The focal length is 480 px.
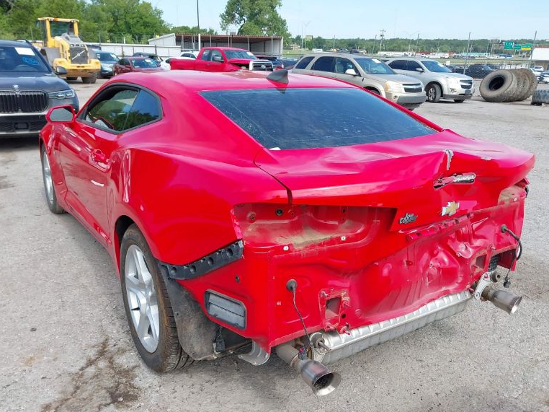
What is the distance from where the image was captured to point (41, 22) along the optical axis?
2679cm

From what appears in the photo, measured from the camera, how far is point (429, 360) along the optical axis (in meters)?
2.89

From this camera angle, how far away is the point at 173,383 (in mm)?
2630

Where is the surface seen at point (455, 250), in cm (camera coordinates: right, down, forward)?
(99, 24, 262)

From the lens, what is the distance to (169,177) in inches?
91.8

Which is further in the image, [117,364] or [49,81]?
[49,81]

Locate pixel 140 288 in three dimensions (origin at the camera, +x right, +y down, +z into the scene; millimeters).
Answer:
(-788, 486, 2793)

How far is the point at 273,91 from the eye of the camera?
10.3 feet

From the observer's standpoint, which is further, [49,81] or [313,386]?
[49,81]

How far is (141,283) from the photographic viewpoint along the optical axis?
2739mm

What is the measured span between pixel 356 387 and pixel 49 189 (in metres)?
4.19

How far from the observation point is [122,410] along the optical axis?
2.41 m

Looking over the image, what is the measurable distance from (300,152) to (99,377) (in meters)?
1.67

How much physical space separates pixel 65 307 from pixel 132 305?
83 centimetres

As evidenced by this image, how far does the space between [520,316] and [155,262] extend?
260 centimetres

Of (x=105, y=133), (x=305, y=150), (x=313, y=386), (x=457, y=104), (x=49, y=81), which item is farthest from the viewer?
(x=457, y=104)

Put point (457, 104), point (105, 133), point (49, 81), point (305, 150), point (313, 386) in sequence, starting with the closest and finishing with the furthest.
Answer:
1. point (313, 386)
2. point (305, 150)
3. point (105, 133)
4. point (49, 81)
5. point (457, 104)

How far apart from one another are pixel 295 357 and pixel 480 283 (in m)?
1.33

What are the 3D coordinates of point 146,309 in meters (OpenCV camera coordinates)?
(-0.72, 0.59, 2.69)

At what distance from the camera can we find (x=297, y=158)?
7.45 ft

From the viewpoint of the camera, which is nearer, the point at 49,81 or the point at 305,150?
the point at 305,150

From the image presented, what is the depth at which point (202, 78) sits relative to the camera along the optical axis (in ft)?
10.5

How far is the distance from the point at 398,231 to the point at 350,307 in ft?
1.38
